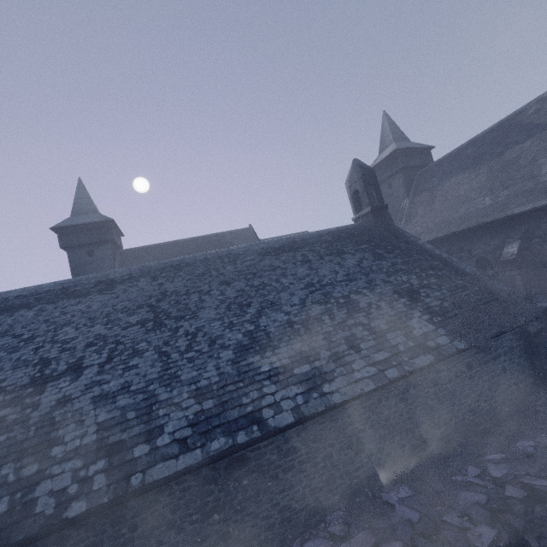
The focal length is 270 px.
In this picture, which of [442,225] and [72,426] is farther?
[442,225]

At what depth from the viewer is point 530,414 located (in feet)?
31.2

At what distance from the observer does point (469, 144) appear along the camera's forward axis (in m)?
19.4

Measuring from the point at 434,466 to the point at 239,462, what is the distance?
18.6 ft

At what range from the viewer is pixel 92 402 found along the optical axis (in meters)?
7.55

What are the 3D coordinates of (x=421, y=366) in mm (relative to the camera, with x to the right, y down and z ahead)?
(4736, 2961, 8734)

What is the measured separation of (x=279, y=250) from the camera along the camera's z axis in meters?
14.2

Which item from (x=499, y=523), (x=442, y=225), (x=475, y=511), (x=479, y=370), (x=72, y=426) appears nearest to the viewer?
(x=499, y=523)

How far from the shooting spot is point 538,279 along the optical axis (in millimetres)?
14031

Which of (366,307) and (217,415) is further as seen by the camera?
(366,307)

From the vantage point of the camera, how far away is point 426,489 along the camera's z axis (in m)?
7.20

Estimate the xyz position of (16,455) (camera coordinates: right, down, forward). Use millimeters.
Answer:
(-6119, 4327, 6516)

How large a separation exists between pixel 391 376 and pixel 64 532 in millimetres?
8722

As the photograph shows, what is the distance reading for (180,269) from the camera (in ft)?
42.2

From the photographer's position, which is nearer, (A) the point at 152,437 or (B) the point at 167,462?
(B) the point at 167,462

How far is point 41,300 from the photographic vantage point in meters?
11.1

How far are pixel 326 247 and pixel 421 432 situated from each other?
349 inches

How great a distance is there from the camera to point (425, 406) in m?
8.79

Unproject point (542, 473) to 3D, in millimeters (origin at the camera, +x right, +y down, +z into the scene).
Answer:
(6707, 5001, 6824)

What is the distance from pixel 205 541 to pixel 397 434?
5.89 m

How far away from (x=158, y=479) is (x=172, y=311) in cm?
556

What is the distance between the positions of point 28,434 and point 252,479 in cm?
575

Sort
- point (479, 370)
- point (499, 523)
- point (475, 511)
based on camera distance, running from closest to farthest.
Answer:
point (499, 523) → point (475, 511) → point (479, 370)
